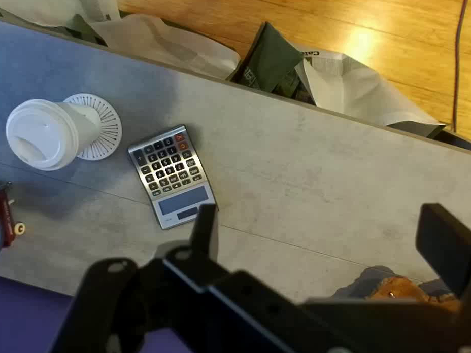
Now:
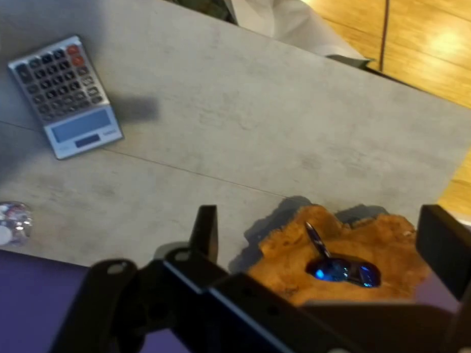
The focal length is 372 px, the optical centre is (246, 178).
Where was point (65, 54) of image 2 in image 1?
[173, 141]
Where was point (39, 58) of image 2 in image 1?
[152, 144]
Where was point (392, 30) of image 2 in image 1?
[463, 88]
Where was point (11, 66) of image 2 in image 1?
[130, 151]
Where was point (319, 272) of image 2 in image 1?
hidden
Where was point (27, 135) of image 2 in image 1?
[136, 208]
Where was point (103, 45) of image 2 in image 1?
[205, 133]
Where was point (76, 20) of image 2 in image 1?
[183, 112]
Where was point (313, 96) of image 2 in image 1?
[393, 170]
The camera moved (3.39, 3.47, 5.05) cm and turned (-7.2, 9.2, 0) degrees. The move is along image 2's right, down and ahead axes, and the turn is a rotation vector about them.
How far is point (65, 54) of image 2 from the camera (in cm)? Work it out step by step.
In image 1: (173, 141)
Lens distortion: small
With the camera's turn undone = (173, 141) rotated by (7.2, -9.2, 0) degrees = (106, 90)
Parallax in x = 106 - 65 = 41 px
Pixels from centre = 106 - 246 = -140 px
Depth = (focal length · move right - pixels from centre · move ahead) / parallax = (372 · 3.39 - (-140) · 5.05) / 41 = (1261.08 - (-707)) / 41 = 1968.08 / 41 = 48.0 cm
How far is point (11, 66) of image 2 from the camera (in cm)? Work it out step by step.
In image 1: (130, 151)
Lens distortion: small
With the camera's turn undone = (130, 151) rotated by (7.2, -9.2, 0) degrees = (57, 100)
Parallax in x = 57 - 11 = 46 px
Pixels from centre = 57 - 246 = -189 px
Depth = (focal length · move right - pixels from centre · move ahead) / parallax = (372 · 3.39 - (-189) · 5.05) / 46 = (1261.08 - (-954.45)) / 46 = 2215.53 / 46 = 48.2 cm
